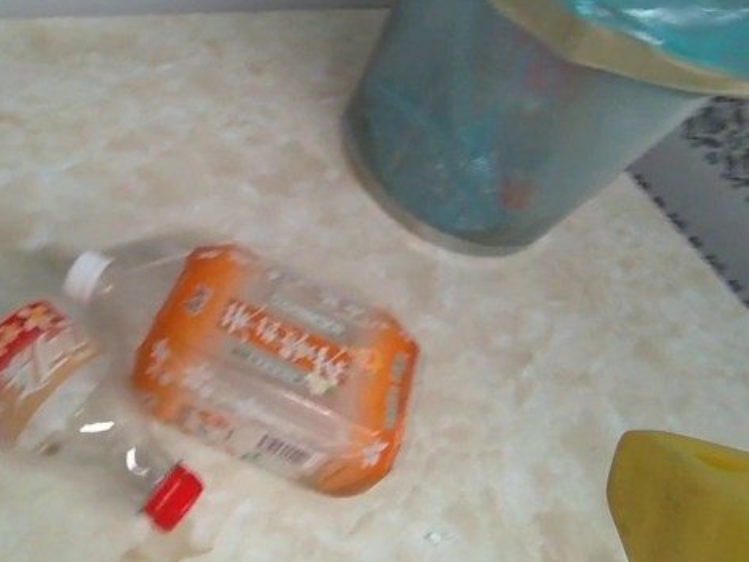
**Question:** how much further forward from the gripper tips to the bin at 544,112
I need it in cm. Format: JSON
**Answer:** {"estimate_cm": 32.6}

**Question:** Tell me the along-axis distance from the gripper's tips to the orange label at 272,361. I need it in cm. Format: JSON
**Answer:** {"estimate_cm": 18.9}

**Question:** Could you work out how far sideways the hand must move to line up with the orange label at 272,361, in cm? Format: JSON Use signs: + is left.
**Answer:** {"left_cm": 1.3}

**Question:** Find the left/right offset of the bin at 544,112 relative to the tips of the gripper. I need it in cm. Format: JSON Positive means left.
**Answer:** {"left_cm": -15.8}

